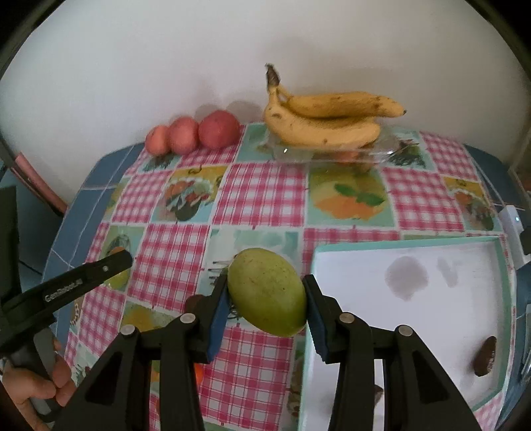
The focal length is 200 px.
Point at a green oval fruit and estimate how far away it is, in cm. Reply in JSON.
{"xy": [266, 289], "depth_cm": 8.7}
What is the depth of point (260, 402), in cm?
14.8
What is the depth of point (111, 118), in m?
0.385
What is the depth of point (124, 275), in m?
0.232
